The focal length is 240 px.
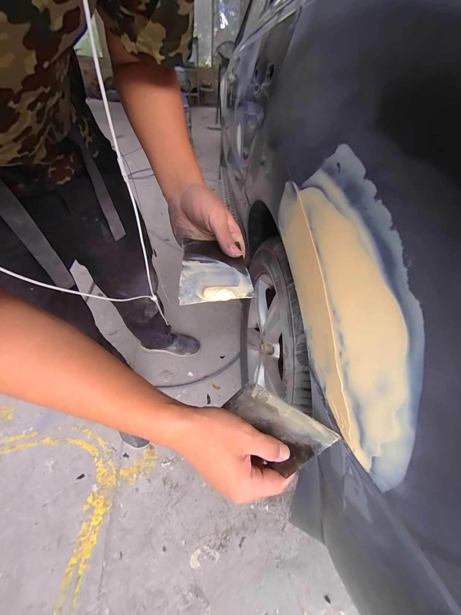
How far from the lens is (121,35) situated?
284mm

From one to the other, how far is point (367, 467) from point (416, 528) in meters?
0.050

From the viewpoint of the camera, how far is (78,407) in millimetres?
227

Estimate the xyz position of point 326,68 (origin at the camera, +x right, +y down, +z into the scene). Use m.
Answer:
(0.120, -0.300, 0.300)

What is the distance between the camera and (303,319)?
338 mm

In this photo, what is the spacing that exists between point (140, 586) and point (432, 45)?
107.9cm

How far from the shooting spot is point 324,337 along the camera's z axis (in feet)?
0.931

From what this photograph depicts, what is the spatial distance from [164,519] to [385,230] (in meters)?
0.922

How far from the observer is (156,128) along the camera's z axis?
33.1cm

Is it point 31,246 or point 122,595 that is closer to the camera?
point 31,246

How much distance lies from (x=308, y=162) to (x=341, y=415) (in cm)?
31.3

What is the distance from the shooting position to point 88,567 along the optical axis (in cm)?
63.3

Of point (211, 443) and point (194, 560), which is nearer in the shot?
point (211, 443)

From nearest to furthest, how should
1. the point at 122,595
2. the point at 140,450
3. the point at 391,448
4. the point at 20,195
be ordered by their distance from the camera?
1. the point at 391,448
2. the point at 20,195
3. the point at 122,595
4. the point at 140,450

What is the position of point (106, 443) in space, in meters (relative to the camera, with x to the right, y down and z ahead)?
(-0.429, 0.469, 0.829)

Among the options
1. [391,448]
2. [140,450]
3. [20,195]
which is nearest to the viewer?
[391,448]

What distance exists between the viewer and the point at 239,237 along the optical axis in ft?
1.044

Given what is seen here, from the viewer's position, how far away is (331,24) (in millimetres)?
302

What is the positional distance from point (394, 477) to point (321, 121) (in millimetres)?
392

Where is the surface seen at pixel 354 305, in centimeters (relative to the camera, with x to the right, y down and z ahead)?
(12.3, -0.2, 23.7)

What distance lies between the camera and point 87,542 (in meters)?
0.663

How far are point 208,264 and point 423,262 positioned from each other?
0.652 feet

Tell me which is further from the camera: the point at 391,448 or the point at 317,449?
the point at 317,449
